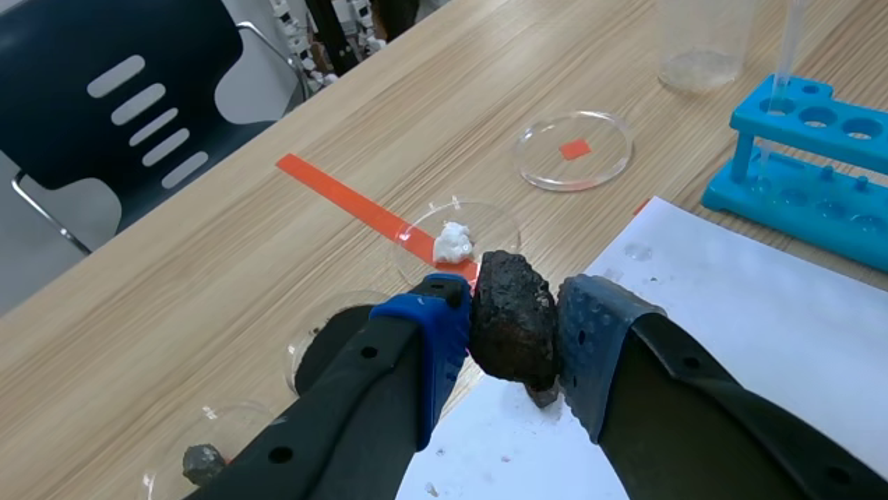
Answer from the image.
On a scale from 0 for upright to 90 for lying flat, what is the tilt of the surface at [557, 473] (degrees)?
89

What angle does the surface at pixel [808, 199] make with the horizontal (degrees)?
0

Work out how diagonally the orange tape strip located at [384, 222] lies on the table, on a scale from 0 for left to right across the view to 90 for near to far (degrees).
46

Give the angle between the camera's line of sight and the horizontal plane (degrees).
45

